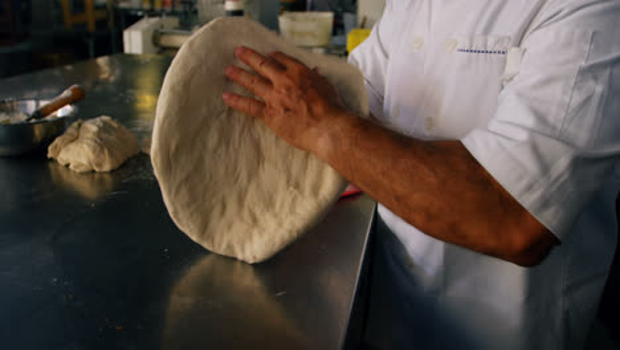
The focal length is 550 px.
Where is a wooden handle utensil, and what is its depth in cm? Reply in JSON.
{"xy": [58, 102], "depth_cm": 145.3}
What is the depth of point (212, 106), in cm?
98.5
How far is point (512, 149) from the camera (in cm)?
86.3
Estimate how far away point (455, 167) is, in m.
0.89
